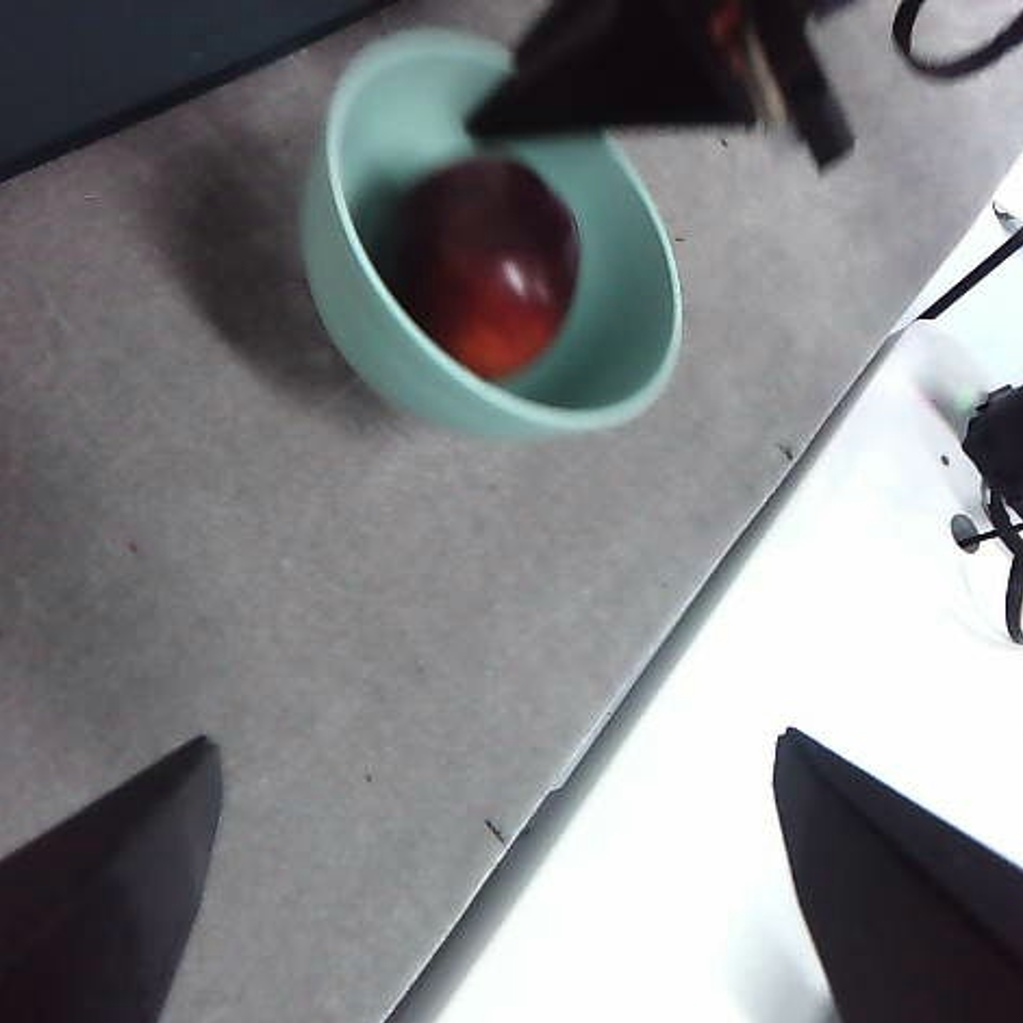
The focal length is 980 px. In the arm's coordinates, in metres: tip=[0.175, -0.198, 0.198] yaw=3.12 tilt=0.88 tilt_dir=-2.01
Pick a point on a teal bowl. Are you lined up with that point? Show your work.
Teal bowl: at (409, 92)
Spot straight below the gripper: (220, 876)
Error right in the picture: about 0.014 m
Error up in the picture: about 0.212 m
Picture right, in the arm's axes = (cos(yaw), sin(yaw)) = (cos(3.12), sin(3.12)) = (-1.000, 0.022)
Picture up, in the arm's axes = (-sin(yaw), cos(yaw)) = (-0.022, -1.000)
Move = error right * picture right + error up * picture up = 0.014 * (-1.000, 0.022) + 0.212 * (-0.022, -1.000) = (-0.019, -0.212) m
New position = tip + move = (0.175, -0.198) + (-0.019, -0.212) = (0.156, -0.410) m
Length of the move = sqrt((-0.019)^2 + (-0.212)^2) = 0.213 m
Lined up (within 0.02 m)? 0.213 >= 0.02, so no
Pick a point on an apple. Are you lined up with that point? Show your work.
Apple: at (487, 255)
Spot straight below the gripper: (220, 876)
Error right in the picture: about 0.040 m
Error up in the picture: about 0.163 m
Picture right, in the arm's axes = (cos(yaw), sin(yaw)) = (cos(3.12), sin(3.12)) = (-1.000, 0.022)
Picture up, in the arm's axes = (-sin(yaw), cos(yaw)) = (-0.022, -1.000)
Move = error right * picture right + error up * picture up = 0.040 * (-1.000, 0.022) + 0.163 * (-0.022, -1.000) = (-0.044, -0.162) m
New position = tip + move = (0.175, -0.198) + (-0.044, -0.162) = (0.131, -0.360) m
Length of the move = sqrt((-0.044)^2 + (-0.162)^2) = 0.168 m
Lined up (within 0.02 m)? 0.168 >= 0.02, so no
